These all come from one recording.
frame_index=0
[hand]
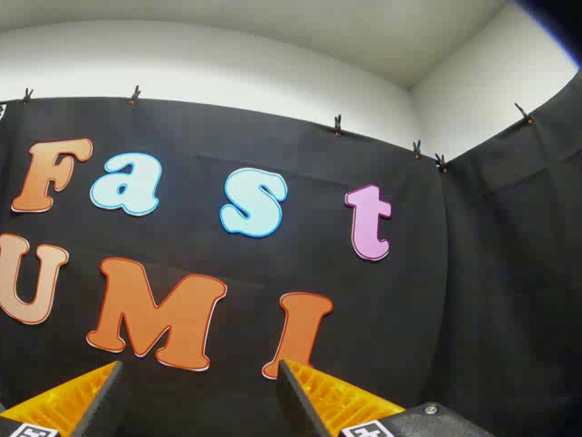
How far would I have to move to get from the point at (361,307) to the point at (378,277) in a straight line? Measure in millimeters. 131
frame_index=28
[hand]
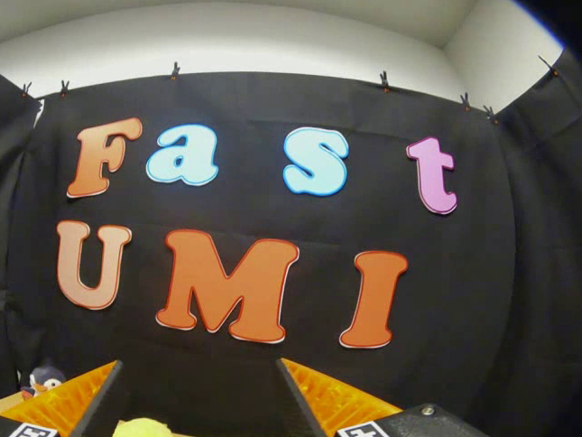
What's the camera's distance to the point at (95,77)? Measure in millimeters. 1068
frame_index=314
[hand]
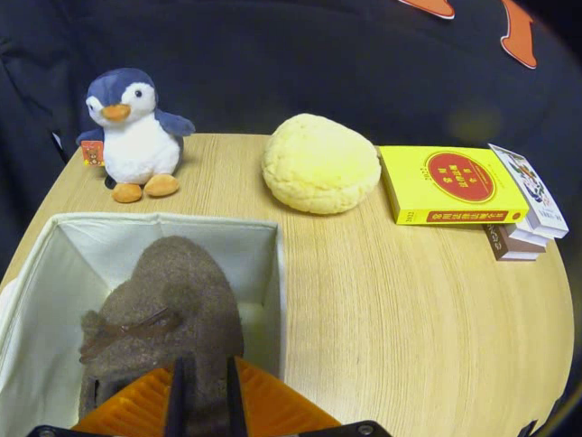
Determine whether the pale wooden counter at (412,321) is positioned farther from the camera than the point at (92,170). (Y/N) N.
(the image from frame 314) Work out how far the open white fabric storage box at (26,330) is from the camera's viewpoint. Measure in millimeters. 138
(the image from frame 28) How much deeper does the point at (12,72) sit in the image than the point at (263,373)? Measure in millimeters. 384
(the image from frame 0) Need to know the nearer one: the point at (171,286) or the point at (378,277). point at (171,286)
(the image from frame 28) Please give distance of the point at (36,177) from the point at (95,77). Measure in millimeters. 659
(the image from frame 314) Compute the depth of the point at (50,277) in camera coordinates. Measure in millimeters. 176
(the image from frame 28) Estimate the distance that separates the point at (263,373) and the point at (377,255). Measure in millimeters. 489
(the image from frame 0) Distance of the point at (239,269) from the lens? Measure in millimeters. 815
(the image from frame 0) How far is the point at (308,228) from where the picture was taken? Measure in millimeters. 920
